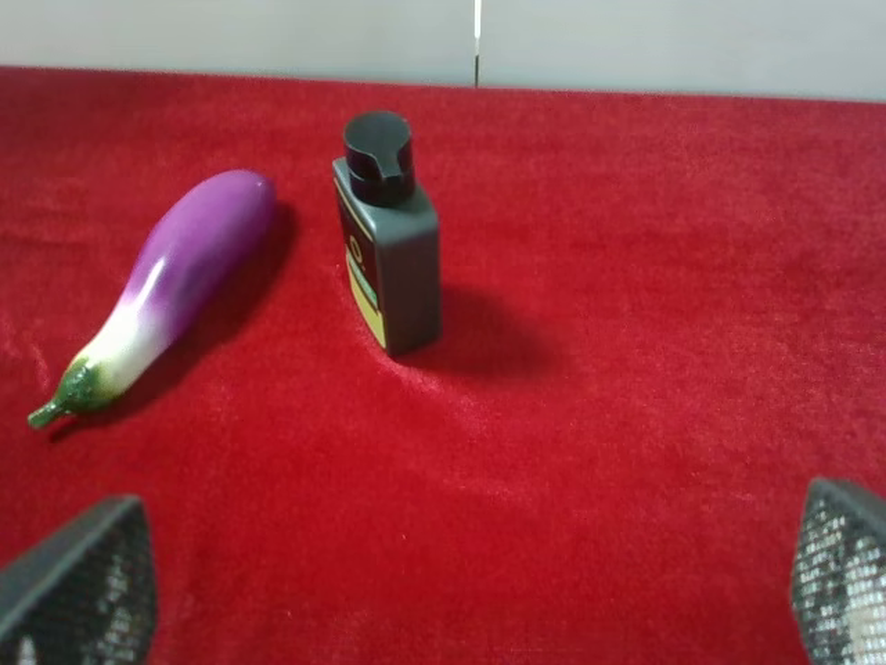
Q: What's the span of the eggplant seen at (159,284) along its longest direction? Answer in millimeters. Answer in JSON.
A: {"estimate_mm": 178}
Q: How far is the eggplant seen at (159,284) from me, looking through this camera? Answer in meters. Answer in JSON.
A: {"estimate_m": 0.443}
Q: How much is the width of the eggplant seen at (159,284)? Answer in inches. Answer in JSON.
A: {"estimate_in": 1.5}
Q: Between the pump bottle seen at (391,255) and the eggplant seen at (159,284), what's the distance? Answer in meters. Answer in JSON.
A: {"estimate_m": 0.138}
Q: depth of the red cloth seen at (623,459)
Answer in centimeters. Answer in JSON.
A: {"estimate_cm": 41.5}
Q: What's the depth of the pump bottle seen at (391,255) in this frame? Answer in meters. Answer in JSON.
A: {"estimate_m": 0.386}
